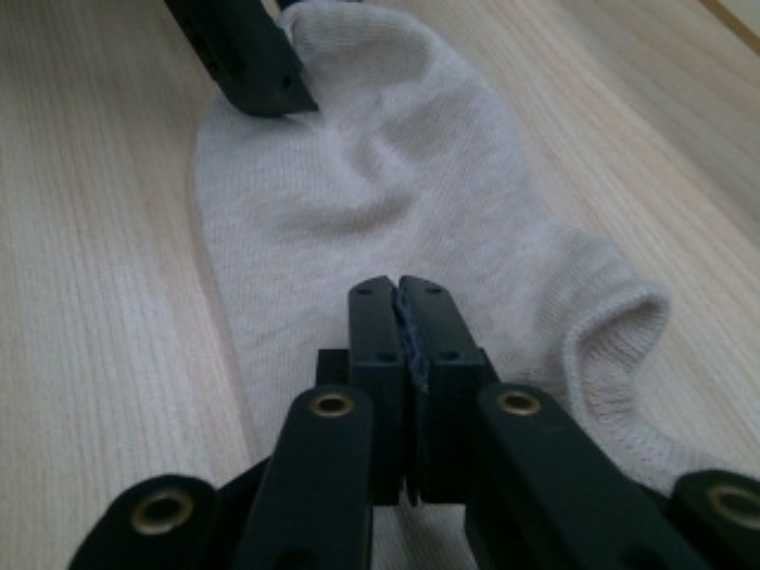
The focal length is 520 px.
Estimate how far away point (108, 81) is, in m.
0.16
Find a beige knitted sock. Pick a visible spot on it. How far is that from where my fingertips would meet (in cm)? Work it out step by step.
Where the fingertips would meet: at (391, 314), depth ~ 11.2 cm
Beige knitted sock: at (359, 191), depth ~ 11.6 cm
Ahead = object depth - fingertip depth = 11.6 - 11.2 = 0.4 cm
Right of the fingertips ~ -0.7 cm
Down from the fingertips ~ -2.8 cm
Straight-line distance = sqrt(ahead**2 + right**2 + down**2) = sqrt(0.4**2 + (-0.7)**2 + (-2.8)**2) = 2.9 cm
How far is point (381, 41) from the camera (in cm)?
11.9
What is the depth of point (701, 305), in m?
0.12
